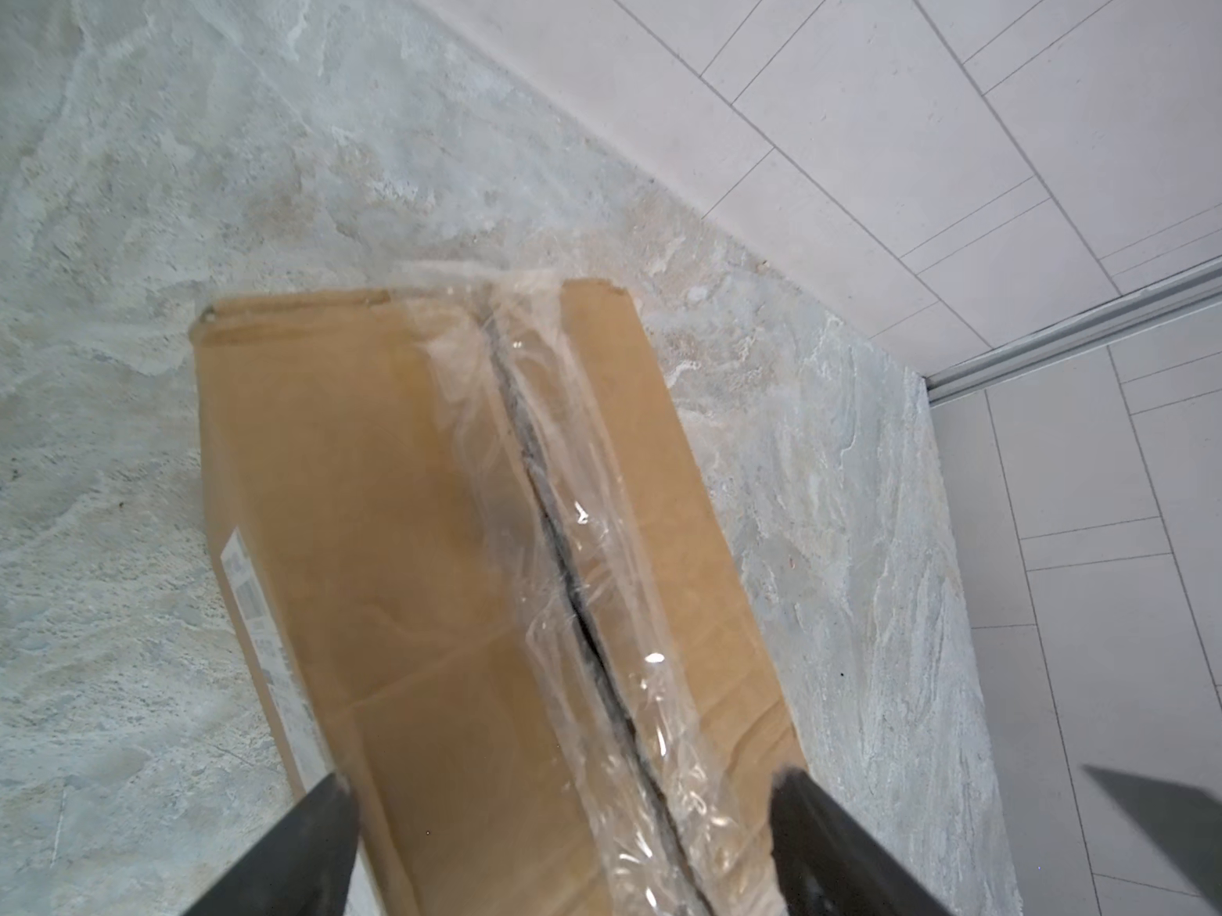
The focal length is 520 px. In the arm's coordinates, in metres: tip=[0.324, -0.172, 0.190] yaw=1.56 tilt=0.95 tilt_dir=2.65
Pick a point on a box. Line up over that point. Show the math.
Box: at (487, 601)
Spot straight below the gripper: (498, 784)
Error right in the image ≈ -0.005 m
Error up in the image ≈ 0.036 m
Image right, in the arm's axes = (cos(yaw), sin(yaw)) = (cos(1.56), sin(1.56)) = (0.011, 1.000)
Image up, in the arm's axes = (-sin(yaw), cos(yaw)) = (-1.000, 0.011)
Move = error right · image right + error up · image up = -0.005 · (0.011, 1.000) + 0.036 · (-1.000, 0.011) = (-0.036, -0.005) m
Goal = tip + move = (0.324, -0.172) + (-0.036, -0.005) = (0.288, -0.177) m
Length of the move = √((-0.036)² + (-0.005)²) = 0.036 m
Lined up to begin with (within 0.02 m)? 0.036 ≥ 0.02, so no
